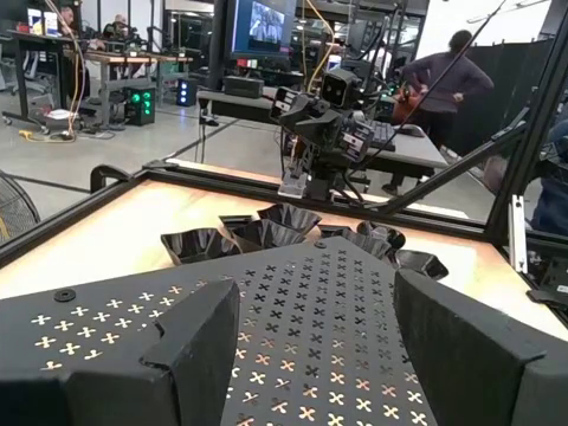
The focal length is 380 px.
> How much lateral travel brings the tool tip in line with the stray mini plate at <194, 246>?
left 126 mm
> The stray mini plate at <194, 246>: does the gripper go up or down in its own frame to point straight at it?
down
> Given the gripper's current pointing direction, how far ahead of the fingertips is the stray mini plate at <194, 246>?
approximately 388 mm
